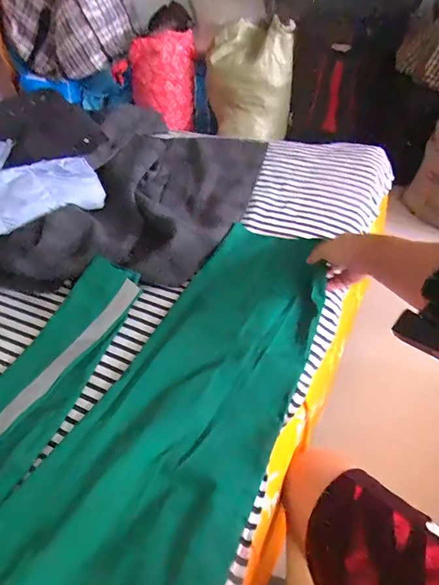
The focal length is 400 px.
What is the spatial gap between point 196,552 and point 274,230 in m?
0.56

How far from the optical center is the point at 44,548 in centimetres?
47.6

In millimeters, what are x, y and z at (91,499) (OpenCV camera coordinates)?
(-161, 261, 501)

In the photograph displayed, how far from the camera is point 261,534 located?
48.3 centimetres

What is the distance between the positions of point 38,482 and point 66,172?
1.897 ft

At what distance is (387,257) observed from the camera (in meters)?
0.53

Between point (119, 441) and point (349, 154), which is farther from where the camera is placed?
point (349, 154)

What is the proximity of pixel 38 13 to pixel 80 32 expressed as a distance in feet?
0.81

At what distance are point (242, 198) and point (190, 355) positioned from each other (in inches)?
16.45

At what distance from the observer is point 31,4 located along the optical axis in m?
1.62

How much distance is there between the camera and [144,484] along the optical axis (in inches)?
19.78

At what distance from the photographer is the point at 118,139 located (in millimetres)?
972

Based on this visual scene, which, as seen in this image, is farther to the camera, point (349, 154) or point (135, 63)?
point (135, 63)

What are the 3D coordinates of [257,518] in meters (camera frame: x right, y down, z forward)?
(0.047, 0.278, 0.490)

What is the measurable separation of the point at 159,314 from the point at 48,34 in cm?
159.5

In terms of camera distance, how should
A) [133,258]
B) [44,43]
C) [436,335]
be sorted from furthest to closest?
[44,43], [133,258], [436,335]

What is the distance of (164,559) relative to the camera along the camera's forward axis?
46.2cm

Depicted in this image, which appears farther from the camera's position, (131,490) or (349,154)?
(349,154)

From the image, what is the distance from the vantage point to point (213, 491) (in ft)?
1.63

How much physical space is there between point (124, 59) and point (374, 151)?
1287mm

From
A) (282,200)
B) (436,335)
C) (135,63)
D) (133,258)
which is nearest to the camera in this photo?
(436,335)

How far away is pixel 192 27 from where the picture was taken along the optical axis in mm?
1698

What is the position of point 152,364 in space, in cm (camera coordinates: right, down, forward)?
(-10.6, 11.4, 62.8)
